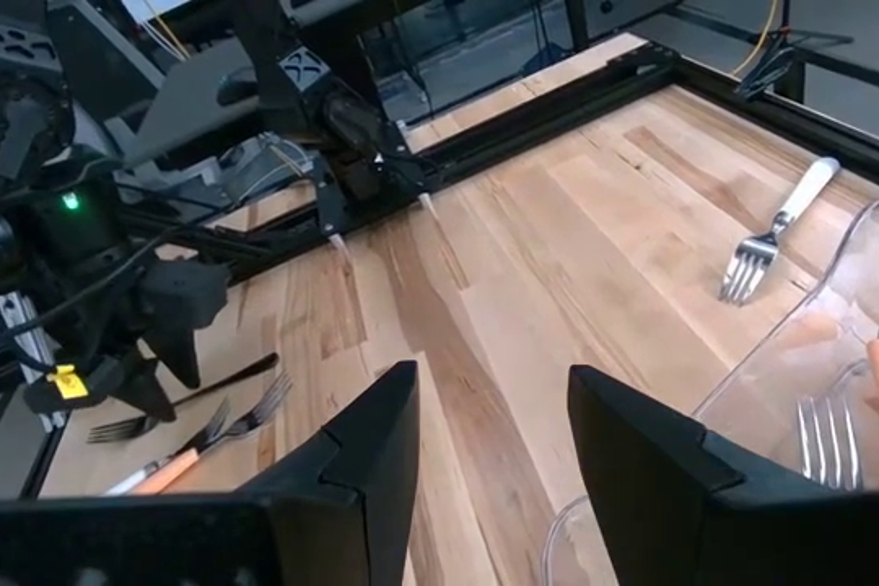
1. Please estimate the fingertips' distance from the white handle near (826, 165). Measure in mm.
About 428 millimetres.
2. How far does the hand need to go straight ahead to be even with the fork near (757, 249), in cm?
26.4 centimetres more.
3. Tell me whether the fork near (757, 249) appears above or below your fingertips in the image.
The fork near (757, 249) appears above the fingertips in the image.
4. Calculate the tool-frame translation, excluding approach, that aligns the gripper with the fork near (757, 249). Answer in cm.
Go 20.2 centimetres to the right and 4.7 centimetres down.
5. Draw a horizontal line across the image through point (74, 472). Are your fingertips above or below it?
The fingertips appear above point (74, 472) in the image.
